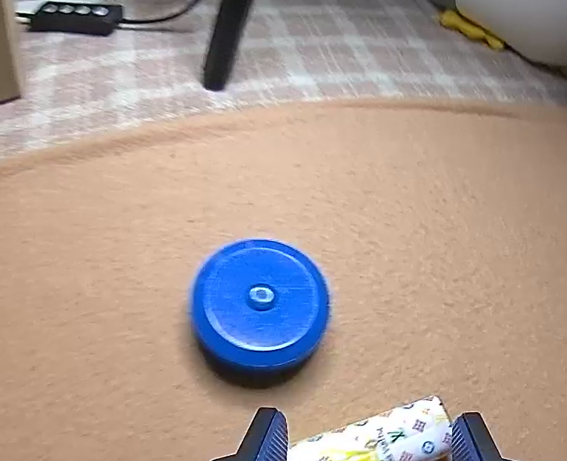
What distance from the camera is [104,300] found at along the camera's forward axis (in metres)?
0.16

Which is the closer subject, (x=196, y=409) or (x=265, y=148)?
(x=196, y=409)

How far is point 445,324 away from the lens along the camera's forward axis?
0.574 ft

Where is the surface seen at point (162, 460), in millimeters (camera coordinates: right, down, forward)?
(-43, 74, 135)

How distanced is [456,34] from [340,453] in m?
0.31

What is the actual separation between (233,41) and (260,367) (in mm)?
169

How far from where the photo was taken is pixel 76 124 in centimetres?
21.5

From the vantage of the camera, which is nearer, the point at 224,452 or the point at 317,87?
the point at 224,452

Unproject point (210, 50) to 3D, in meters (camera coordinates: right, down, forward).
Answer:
(-0.042, -0.097, 0.231)

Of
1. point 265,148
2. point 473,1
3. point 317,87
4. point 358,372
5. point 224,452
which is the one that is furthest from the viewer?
point 473,1

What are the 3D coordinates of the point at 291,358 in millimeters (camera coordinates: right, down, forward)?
(2, 42, 148)

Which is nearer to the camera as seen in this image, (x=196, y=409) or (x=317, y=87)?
(x=196, y=409)

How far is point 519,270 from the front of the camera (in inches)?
7.70

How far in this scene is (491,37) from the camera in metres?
0.31

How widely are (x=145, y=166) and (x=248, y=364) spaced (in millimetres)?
105

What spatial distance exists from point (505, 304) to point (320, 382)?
0.305 feet

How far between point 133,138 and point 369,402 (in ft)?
0.52

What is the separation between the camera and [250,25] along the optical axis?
0.28 metres

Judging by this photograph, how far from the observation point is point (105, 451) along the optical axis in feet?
0.44

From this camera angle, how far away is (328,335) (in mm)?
167

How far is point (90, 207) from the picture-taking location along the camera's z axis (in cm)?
18.6

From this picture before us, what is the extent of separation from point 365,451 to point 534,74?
0.32 metres

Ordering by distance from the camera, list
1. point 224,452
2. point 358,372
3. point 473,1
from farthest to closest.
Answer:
point 473,1, point 358,372, point 224,452
